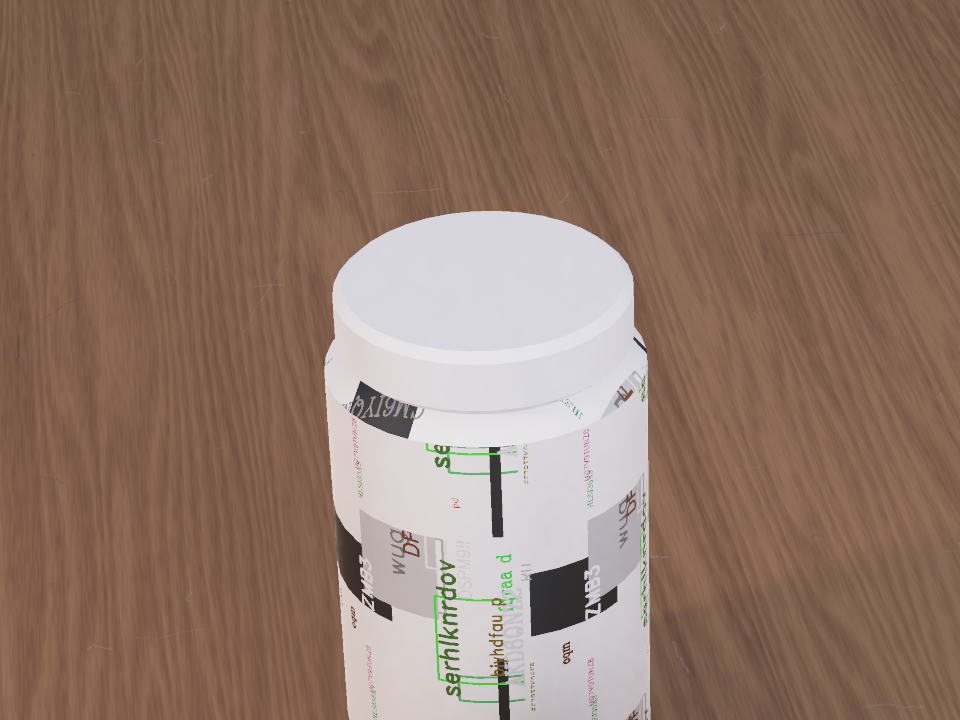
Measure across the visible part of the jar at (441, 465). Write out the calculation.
True span ≈ 6.7 cm
Edge pixels: (331, 467), (647, 464)
Span in pixels = √((647 - 331)² + (467 - 464)²) = 316 px
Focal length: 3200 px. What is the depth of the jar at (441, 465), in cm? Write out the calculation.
Distance from the camera = focal length · true span / span in pixels = 3200 · 6.7 / 316 = 67.8 cm
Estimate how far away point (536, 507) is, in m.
0.662
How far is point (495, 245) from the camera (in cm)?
68.3
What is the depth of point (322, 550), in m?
0.813
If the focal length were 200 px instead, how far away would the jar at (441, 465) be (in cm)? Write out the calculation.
Distance from the camera = focal length · true span / span in pixels = 200 · 6.7 / 316 = 4.2 cm
